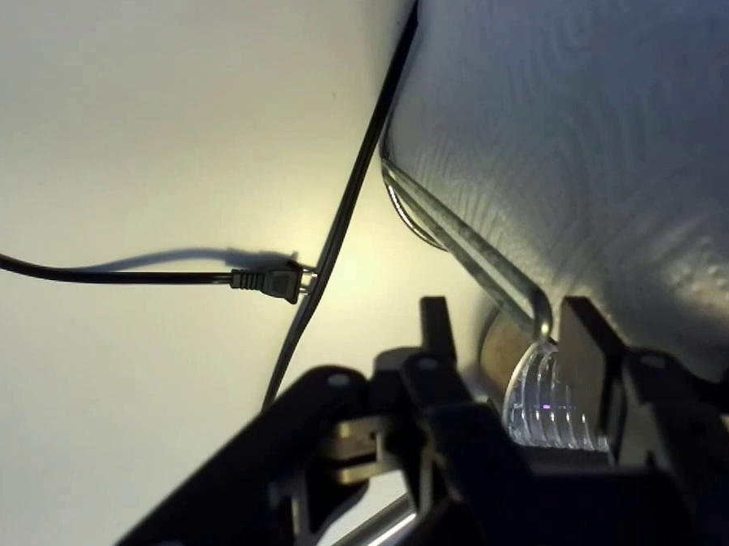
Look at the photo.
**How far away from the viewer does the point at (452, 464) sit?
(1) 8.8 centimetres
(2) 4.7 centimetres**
(1) 8.8 centimetres

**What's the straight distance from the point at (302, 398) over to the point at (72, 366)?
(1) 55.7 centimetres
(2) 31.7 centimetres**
(2) 31.7 centimetres

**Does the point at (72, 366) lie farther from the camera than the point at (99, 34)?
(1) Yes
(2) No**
(1) Yes

